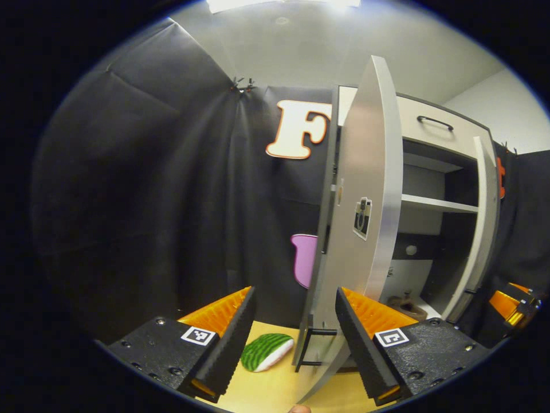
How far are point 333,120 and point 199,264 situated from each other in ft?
1.931

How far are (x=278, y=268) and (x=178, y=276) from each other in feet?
1.239

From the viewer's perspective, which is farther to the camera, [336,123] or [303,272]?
[303,272]

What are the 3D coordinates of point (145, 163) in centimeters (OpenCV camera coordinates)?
(-30.6, -11.3, 33.9)

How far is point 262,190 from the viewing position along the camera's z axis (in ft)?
2.239

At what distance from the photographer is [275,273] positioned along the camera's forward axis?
0.675 metres

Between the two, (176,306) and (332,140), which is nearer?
(332,140)

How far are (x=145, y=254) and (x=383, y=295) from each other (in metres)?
0.823

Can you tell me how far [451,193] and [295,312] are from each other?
847 mm

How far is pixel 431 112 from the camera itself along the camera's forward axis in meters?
0.265

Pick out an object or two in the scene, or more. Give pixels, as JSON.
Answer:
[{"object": "tabletop", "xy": [270, 393]}, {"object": "watermelon slice", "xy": [266, 351]}]

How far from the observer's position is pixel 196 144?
0.493 m

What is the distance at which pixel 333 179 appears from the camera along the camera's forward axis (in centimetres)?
33.4

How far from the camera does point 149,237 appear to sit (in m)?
0.366

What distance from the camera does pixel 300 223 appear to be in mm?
667

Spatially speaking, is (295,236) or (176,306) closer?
(176,306)

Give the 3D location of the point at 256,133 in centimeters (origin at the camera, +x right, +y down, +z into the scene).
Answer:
(-8.2, -33.0, 68.4)

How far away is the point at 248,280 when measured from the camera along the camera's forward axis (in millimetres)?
690
